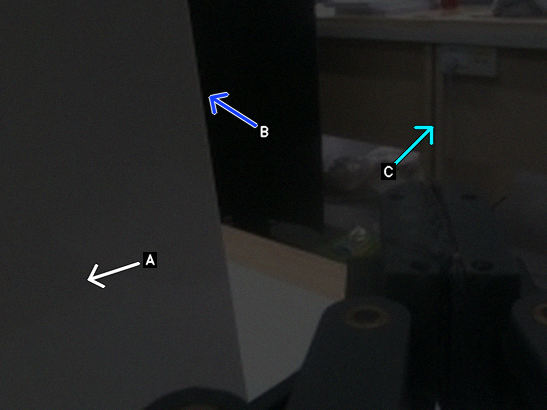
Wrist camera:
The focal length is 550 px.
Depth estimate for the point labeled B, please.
Around 1.49 m
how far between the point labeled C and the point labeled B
Around 0.62 m
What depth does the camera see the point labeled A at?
Around 0.11 m
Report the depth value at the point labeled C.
Around 1.54 m
